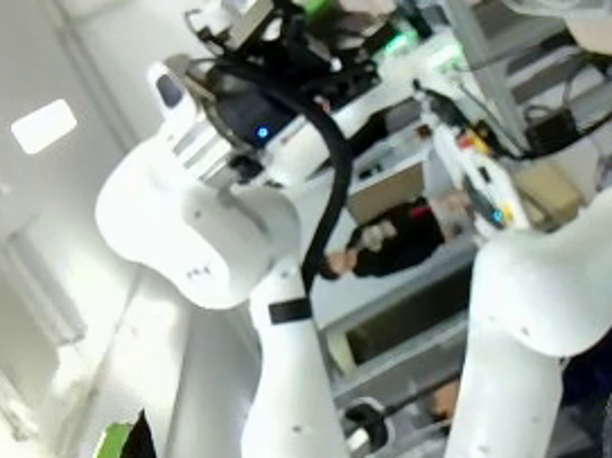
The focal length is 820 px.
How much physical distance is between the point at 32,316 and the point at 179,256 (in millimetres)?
2595

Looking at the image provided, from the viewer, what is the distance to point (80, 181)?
456.0 cm

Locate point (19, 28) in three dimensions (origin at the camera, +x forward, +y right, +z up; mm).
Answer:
(4949, -1839, 1266)

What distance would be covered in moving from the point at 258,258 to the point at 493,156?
5.505 feet

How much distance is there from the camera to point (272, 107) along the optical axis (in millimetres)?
714

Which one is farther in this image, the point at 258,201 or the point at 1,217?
the point at 1,217

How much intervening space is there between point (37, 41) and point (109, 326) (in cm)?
224.6

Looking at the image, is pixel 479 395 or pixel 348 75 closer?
pixel 348 75

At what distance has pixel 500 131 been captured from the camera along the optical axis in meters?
2.309

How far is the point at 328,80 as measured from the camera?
0.722m

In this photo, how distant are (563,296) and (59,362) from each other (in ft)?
9.038

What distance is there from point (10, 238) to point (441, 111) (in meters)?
1.904

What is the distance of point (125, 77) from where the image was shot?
5865 mm

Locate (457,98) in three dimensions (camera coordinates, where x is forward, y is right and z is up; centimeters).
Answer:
(234.2, 43.6, 37.9)

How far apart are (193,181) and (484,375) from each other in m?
0.341

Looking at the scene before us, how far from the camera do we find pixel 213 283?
77.4 cm

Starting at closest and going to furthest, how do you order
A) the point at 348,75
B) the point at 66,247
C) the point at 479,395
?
the point at 348,75
the point at 479,395
the point at 66,247

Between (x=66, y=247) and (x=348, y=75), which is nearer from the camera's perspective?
(x=348, y=75)

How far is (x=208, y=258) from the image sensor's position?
0.763 metres

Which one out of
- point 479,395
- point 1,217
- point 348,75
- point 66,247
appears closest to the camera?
point 348,75

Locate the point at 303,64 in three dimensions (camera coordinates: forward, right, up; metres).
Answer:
(0.712, -0.003, 0.144)

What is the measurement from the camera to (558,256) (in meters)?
0.778

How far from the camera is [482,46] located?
214.3 centimetres
